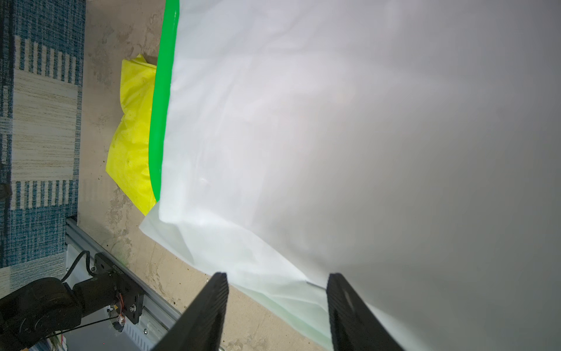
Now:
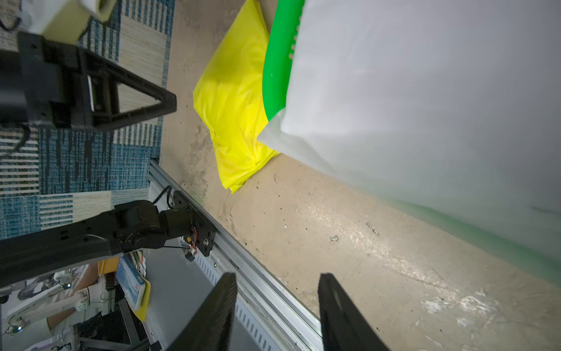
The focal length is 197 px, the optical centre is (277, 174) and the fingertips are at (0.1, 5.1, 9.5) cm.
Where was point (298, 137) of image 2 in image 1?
[172, 224]
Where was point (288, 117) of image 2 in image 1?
[162, 209]
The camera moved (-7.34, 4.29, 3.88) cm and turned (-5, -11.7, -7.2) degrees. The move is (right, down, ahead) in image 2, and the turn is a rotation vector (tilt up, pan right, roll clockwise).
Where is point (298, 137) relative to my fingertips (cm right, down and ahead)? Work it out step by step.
Match in image 1: (172, 224)
Lens distortion: small
Without the rotation = (172, 224) rotated by (5, 11.7, 7.2) degrees = (216, 193)
Parallax in x = 216 - 298 = -82 px
Pixels from centre = 216 - 277 = -61 px
Depth = (focal length · move right - pixels from centre · move ahead) / parallax = (197 · (-7.34) - (-61) · 3.88) / (-82) = (-1445.98 - (-236.68)) / (-82) = -1209.3 / (-82) = 14.7 cm
Right of the camera ≈ 1.6 cm
Down from the camera ≈ -2.6 cm
Offset = (right, down, depth) - fingertips = (1.6, -2.6, 14.7) - (0.1, 5.1, 9.5) = (1.5, -7.7, 5.2) cm
Would closing now pinch that exact spot? no
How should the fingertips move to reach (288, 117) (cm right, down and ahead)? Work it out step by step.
Match in image 1: (162, 209)
Lens distortion: small
Without the rotation = (162, 209) rotated by (5, 11.7, 7.2) degrees = (209, 178)
Parallax in x = 209 - 288 = -79 px
Pixels from centre = 209 - 277 = -68 px
Depth = (focal length · move right - pixels from centre · move ahead) / parallax = (197 · (-7.34) - (-68) · 3.88) / (-79) = (-1445.98 - (-263.84)) / (-79) = -1182.14 / (-79) = 15.0 cm
Right of the camera ≈ 0.8 cm
Down from the camera ≈ -4.1 cm
Offset = (right, down, depth) - fingertips = (0.8, -4.1, 15.0) - (0.1, 5.1, 9.5) = (0.7, -9.2, 5.5) cm
Would closing now pinch that exact spot? no
